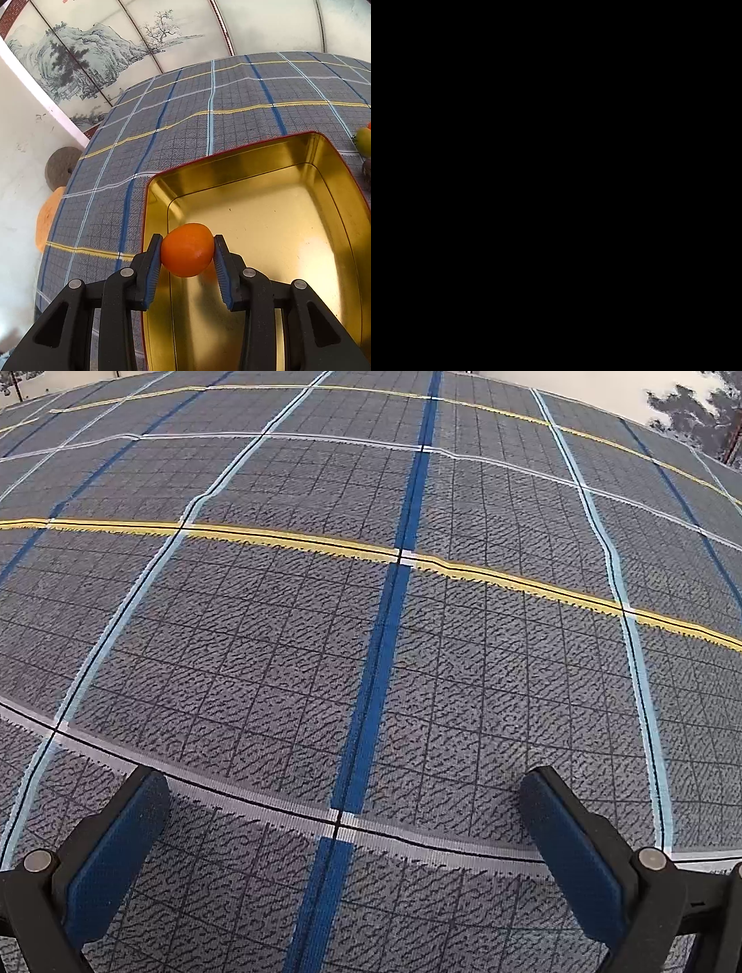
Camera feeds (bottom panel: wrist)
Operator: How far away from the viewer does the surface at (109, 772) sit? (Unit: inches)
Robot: It's about 4.3 inches away.
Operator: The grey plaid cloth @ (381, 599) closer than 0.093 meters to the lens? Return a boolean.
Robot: False
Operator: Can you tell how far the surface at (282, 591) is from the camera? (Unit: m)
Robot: That's 0.154 meters.
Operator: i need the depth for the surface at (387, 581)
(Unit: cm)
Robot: The surface at (387, 581) sits about 15.9 centimeters away.
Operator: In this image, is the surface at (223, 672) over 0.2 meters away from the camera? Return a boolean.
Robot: False
